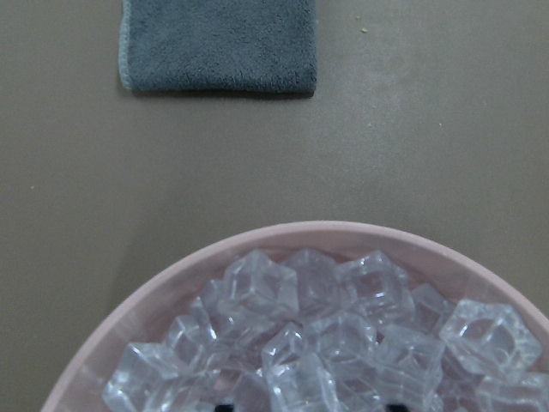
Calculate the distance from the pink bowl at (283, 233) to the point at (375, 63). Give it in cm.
17.0 cm
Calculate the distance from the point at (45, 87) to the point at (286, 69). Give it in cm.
15.4 cm
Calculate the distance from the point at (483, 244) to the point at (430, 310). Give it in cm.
10.9 cm
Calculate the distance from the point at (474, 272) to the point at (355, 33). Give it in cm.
19.3 cm
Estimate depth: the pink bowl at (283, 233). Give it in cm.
14.9 cm
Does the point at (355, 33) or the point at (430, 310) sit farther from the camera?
the point at (355, 33)
